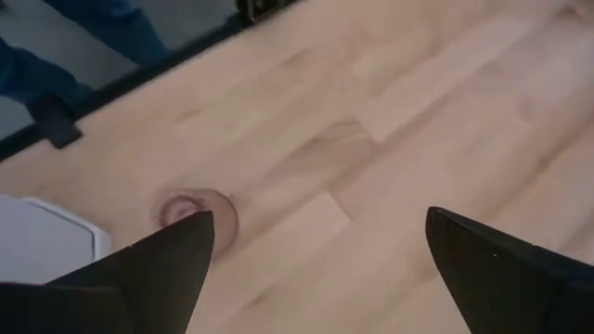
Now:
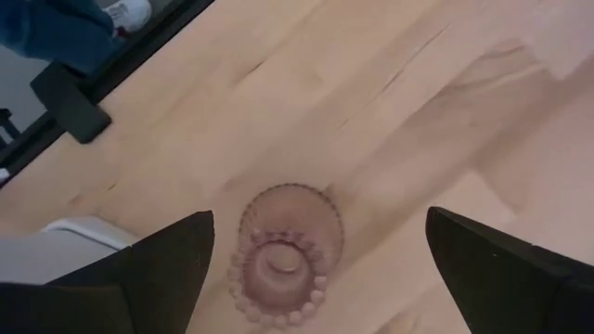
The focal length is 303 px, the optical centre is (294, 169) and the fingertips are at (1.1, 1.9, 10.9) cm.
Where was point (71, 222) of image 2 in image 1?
[39, 199]
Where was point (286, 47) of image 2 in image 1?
[217, 105]
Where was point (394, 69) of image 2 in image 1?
[282, 125]
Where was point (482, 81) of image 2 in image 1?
[333, 138]
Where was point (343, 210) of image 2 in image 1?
[240, 210]
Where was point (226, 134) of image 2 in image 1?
[167, 153]
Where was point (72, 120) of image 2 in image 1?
[52, 130]
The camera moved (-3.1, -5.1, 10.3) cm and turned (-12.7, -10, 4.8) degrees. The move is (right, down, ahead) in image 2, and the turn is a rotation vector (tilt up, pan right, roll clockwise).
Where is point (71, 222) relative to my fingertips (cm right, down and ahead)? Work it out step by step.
Same point in image 1: (39, 199)
Lens distortion: small
Without the rotation = (39, 199) rotated by (12.7, 10, -4.8) degrees = (119, 149)
Parallax in y = 149 - 222 = -73 px
Pixels from centre = 149 - 169 = -20 px
Depth = (focal length * move down - pixels from centre * move ahead) / parallax = (303 * (-5.1) - (-20) * 10.3) / (-73) = (-1545.3 - (-206)) / (-73) = -1339.3 / (-73) = 18.3 cm
Right of the camera ~ -13.6 cm
Down from the camera ~ 3.3 cm
Offset = (right, down, depth) - fingertips = (-13.6, 3.3, 18.3) - (1.1, 1.9, 10.9) = (-14.7, 1.4, 7.4) cm
Between the fingers? no
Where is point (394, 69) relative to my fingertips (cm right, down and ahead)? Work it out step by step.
Same point in image 1: (282, 125)
Lens distortion: small
Without the rotation = (282, 125) rotated by (12.7, 10, -4.8) degrees = (329, 51)
Parallax in x = 329 - 394 = -65 px
Pixels from centre = 329 - 294 = 35 px
Depth = (focal length * move right - pixels from centre * move ahead) / parallax = (303 * (-3.1) - 35 * 10.3) / (-65) = (-939.3 - 360.5) / (-65) = -1299.8 / (-65) = 20.0 cm
Right of the camera = (x - centre x) * depth / focal length = (394 - 294) * 20.0 / 303 = 6.6 cm
Down from the camera = (y - centre y) * depth / focal length = (69 - 169) * 20.0 / 303 = -6.6 cm
Offset = (right, down, depth) - fingertips = (6.6, -6.6, 20.0) - (1.1, 1.9, 10.9) = (5.5, -8.5, 9.1) cm
Between the fingers? no
